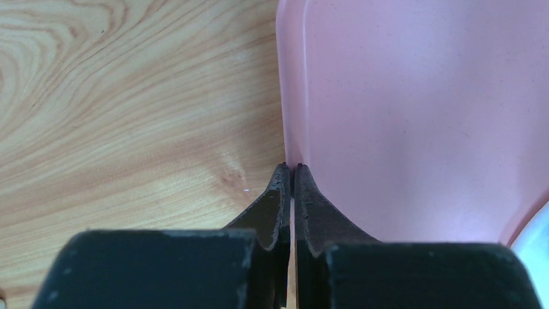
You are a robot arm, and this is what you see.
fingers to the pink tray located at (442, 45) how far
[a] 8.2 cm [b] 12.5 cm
[a] 8.2 cm

